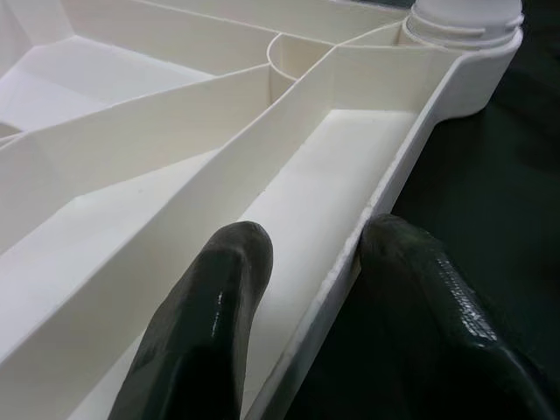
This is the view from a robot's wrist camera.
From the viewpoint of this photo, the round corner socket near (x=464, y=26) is 0.171 m away.
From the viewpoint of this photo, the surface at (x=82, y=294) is 0.091 m away.
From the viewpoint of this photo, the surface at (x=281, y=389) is 0.076 m away.
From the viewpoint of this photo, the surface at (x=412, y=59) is 0.184 m away.
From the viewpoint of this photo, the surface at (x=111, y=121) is 0.160 m away.
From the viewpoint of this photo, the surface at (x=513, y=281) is 0.134 m away.
